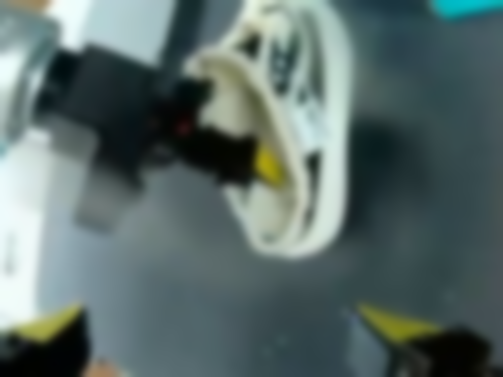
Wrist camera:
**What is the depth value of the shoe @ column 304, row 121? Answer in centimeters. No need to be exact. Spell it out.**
twenty-five centimetres

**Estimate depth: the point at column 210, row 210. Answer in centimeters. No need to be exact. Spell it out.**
thirty-seven centimetres

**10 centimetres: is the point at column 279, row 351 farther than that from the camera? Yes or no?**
yes

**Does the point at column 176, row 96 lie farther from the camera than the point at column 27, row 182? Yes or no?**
no

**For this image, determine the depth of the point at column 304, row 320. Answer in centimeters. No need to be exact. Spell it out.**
twenty-eight centimetres

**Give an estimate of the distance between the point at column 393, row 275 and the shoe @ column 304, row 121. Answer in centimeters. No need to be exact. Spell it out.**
thirteen centimetres

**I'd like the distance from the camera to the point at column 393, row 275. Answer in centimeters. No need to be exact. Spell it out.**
twenty-four centimetres

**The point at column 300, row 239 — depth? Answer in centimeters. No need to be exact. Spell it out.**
twenty-five centimetres

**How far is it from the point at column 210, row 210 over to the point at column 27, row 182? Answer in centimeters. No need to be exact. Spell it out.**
one hundred thirty-seven centimetres

